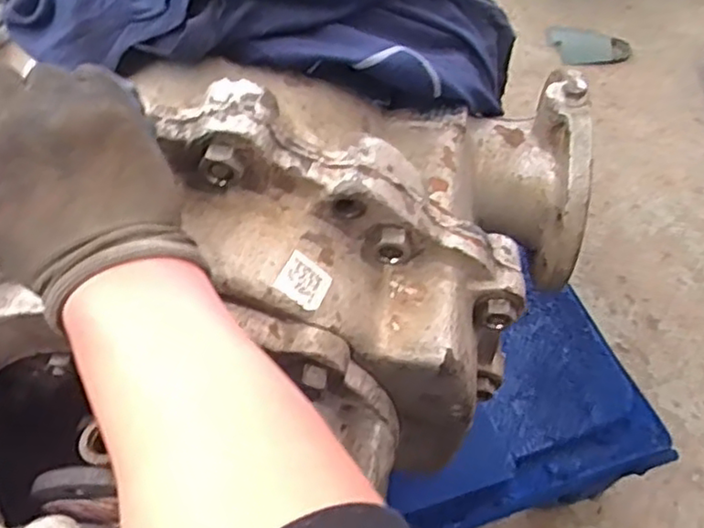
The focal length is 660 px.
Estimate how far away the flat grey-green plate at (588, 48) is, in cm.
146.7
